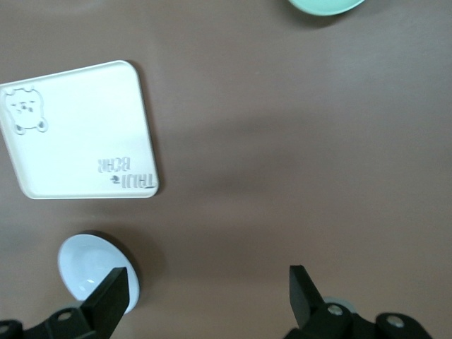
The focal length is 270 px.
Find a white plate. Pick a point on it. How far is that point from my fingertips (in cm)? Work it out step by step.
Where the fingertips would meet: at (209, 270), depth: about 16.4 cm
White plate: at (75, 131), depth: about 57.4 cm
Ahead = object depth - fingertip depth = 57.4 - 16.4 = 41.0 cm
Right of the fingertips: about -31.0 cm
Down from the fingertips: about -14.4 cm
Total distance = sqrt(ahead^2 + right^2 + down^2) = sqrt(41.0^2 + (-31.0)^2 + (-14.4)^2) = 53.4 cm
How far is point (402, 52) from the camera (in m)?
0.375
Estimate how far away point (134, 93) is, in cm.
50.8
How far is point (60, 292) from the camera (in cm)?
75.1
